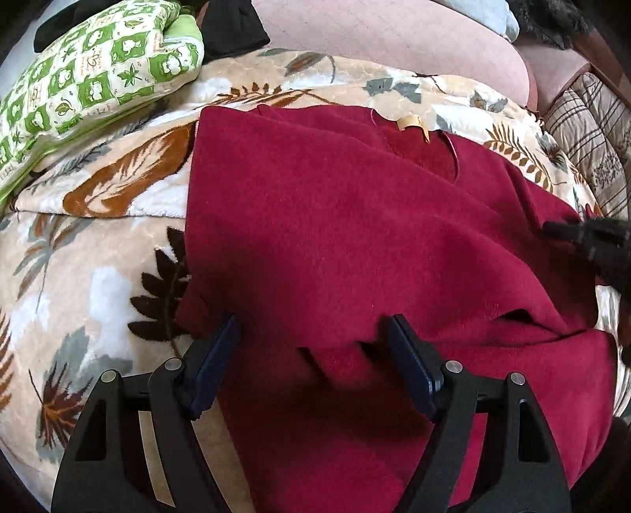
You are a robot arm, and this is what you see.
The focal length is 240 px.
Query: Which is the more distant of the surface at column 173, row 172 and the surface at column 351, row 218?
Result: The surface at column 173, row 172.
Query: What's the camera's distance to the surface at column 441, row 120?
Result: 23.0 cm.
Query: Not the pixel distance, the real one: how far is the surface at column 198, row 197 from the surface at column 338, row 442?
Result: 15.1 cm.
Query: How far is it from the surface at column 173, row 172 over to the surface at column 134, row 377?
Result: 16.4 cm.
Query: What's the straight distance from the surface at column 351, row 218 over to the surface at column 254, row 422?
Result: 11.7 cm.
